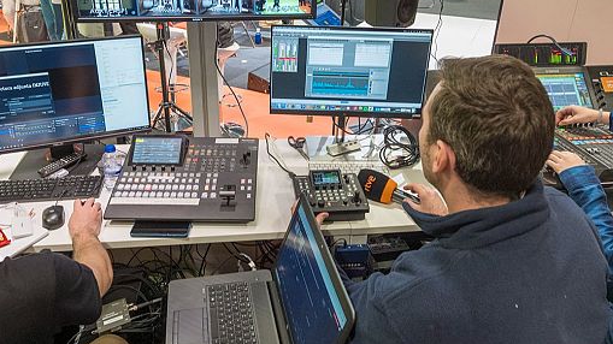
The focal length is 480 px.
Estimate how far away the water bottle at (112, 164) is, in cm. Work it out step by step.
Opposite edges: (118, 146), (104, 187)
Physical size ≈ 17.3 cm
Size in pixels = √((118 − 104)² + (187 − 146)²) = 43 px
Depth = focal length × physical size ÷ size in pixels = 480 × 17.3 ÷ 43 = 193.1 cm
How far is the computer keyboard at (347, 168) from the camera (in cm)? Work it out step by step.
Opposite edges: (306, 168), (399, 170)
Physical size ≈ 37.7 cm
Size in pixels = √((399 − 306)² + (170 − 168)²) = 93 px
Depth = focal length × physical size ÷ size in pixels = 480 × 37.7 ÷ 93 = 194.6 cm
